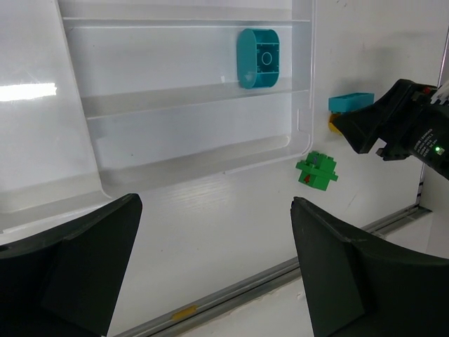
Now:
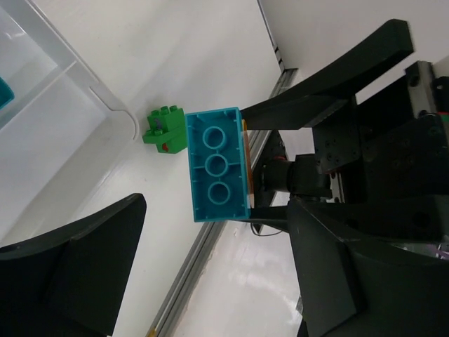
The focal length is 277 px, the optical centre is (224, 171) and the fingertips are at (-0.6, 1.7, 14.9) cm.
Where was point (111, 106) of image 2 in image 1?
[301, 127]
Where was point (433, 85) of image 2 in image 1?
out of view
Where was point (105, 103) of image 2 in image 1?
[299, 124]
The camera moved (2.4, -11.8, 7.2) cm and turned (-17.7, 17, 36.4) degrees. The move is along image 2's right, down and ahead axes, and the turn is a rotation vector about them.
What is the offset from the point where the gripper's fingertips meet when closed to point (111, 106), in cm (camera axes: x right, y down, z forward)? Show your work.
Same point in image 1: (301, 127)
Lens distortion: small
With the camera's turn undone = (301, 127) rotated by (17.7, -17, -36.4) degrees = (152, 23)
Shift in y = 23 - 106 = -83 px
Pixels from centre = 23 - 171 = -148 px
Depth = (focal length * move down - pixels from centre * move ahead) / shift = (277 * (-11.8) - (-148) * 7.2) / (-83) = (-3268.6 - (-1065.6)) / (-83) = -2203 / (-83) = 26.5 cm
Right of the camera: about -11.0 cm
Down from the camera: about -6.2 cm
From the fingertips = (right, down, depth) - fingertips = (-11.0, -6.2, 26.5) - (-0.6, 1.7, 14.9) = (-10.4, -7.9, 11.6) cm
If I closed now, would that point be between the fingertips? no
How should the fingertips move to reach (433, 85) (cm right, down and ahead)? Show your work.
Same point in image 1: out of view, so can't triangulate
Depth: about 14.3 cm
Right of the camera: about 11.0 cm
Down from the camera: about -4.5 cm
From the fingertips = (right, down, depth) - fingertips = (11.0, -4.5, 14.3) - (-0.6, 1.7, 14.9) = (11.6, -6.2, -0.6) cm
If I closed now, would that point be between the fingertips? no
